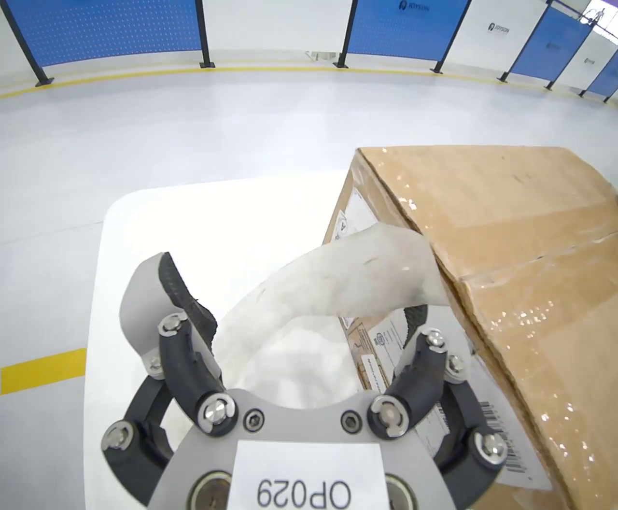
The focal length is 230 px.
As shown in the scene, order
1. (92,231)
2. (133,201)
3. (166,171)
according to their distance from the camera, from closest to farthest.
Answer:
(133,201), (92,231), (166,171)

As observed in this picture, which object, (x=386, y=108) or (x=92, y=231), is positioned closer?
(x=92, y=231)

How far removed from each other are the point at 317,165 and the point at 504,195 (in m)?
1.394

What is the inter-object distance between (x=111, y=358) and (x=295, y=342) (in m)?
0.183

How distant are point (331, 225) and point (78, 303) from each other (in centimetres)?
105.1

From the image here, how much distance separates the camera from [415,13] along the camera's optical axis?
2274 mm

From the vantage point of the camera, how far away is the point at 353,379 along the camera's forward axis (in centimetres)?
23.5

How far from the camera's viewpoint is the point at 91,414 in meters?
0.188

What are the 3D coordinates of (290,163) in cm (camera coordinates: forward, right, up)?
(141.6, -5.9, 60.1)

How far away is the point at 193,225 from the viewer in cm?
31.3

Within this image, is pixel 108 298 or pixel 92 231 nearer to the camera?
pixel 108 298

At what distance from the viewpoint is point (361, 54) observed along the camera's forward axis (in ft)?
8.208

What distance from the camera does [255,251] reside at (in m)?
0.304

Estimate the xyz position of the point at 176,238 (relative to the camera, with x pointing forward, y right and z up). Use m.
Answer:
(0.298, -0.161, 0.030)

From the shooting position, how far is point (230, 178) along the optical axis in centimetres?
126.8

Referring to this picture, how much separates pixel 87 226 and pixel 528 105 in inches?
193.17

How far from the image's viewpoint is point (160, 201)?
32.5cm

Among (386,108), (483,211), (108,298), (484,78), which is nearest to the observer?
(483,211)

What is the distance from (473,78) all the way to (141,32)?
13.204 feet

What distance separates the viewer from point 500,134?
213.9 centimetres

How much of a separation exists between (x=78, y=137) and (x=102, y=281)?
174.2 cm

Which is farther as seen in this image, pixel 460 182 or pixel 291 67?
pixel 291 67

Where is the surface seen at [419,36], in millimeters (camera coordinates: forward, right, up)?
(2483, 1395, 2622)
